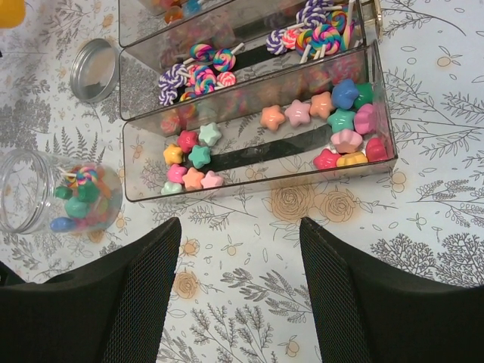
### Which way must you shift to be aligned with the lid @ (94, 73): left or right? Answer in a sentence.
With respect to the fingers, the lid @ (94, 73) is located on the left.

### Forward gap along the gripper's axis between gripper tips and the lid @ (94, 73)? I need it in centimetres. A rough figure will do. Answer in a sentence.
Ignoring sideways offset, the lid @ (94, 73) is ahead of the fingertips along the gripper's pointing direction by 30 centimeters.

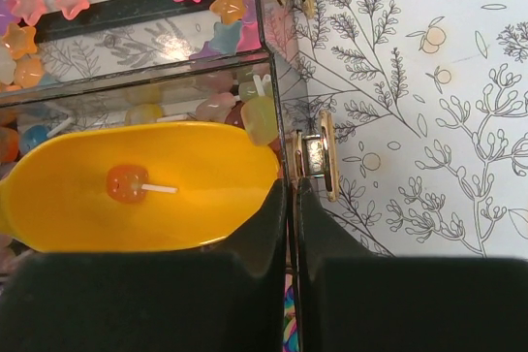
### Which way must you shift to be aligned with the scoop: left or right? Answer in a sentence.
With respect to the fingers, the scoop is located on the left.

### Forward gap along the gripper's axis between gripper tips and the scoop? I need it in centimetres. A rough figure will do. Answer in a sentence.
Ignoring sideways offset, the scoop is ahead of the fingertips along the gripper's pointing direction by 1 centimeter.

